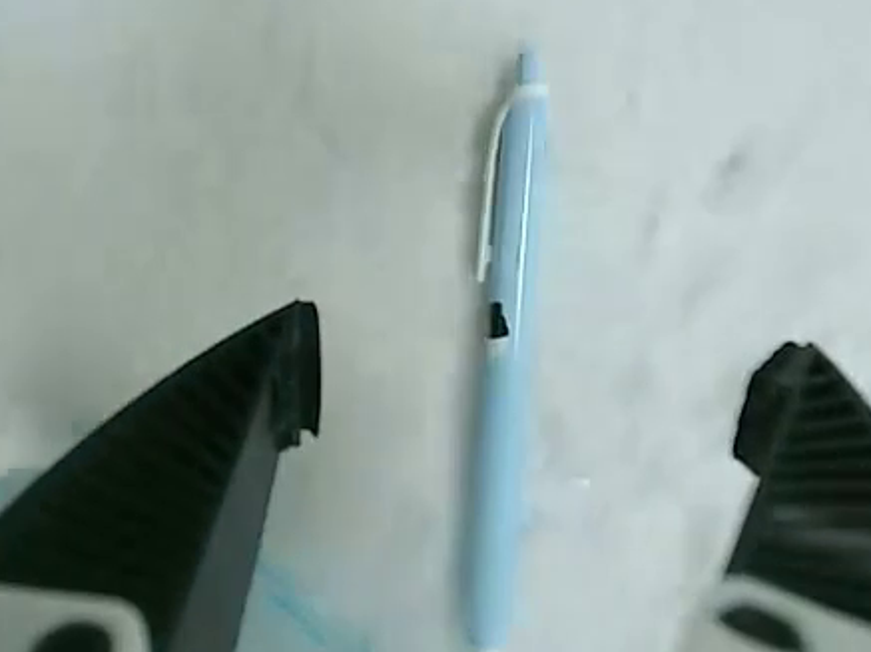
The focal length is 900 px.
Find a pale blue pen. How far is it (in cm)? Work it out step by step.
Location: (503, 395)
Endpoints: (482, 651), (523, 50)
Apparent size = √((523 − 482)² + (651 − 50)²) = 602 px
Actual size ≈ 15.9 cm
Distance from the camera = focal length × actual size / apparent size = 900 × 15.9 / 602 = 23.8 cm
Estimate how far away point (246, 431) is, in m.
0.110
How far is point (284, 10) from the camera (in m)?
0.280
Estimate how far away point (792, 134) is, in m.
0.234
